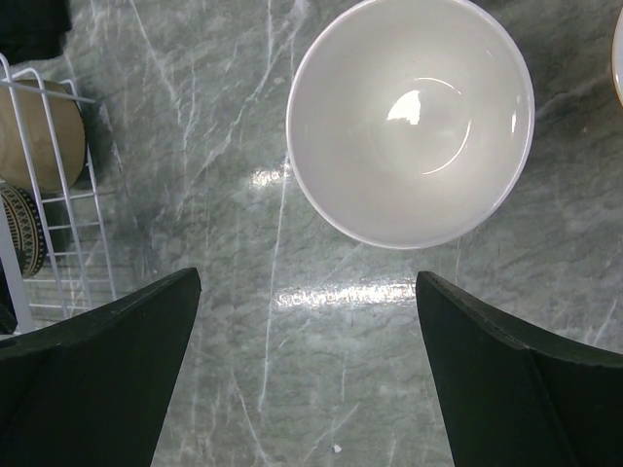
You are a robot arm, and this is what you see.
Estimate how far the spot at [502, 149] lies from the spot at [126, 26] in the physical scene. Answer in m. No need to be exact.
Roughly 0.35 metres.
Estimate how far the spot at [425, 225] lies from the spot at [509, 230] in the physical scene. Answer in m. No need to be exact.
Roughly 0.09 metres.
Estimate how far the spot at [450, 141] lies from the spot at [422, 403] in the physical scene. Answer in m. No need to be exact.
Roughly 0.20 metres.
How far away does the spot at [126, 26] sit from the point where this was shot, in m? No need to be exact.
Roughly 0.35 metres.
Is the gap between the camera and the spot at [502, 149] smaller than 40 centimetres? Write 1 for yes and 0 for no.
1
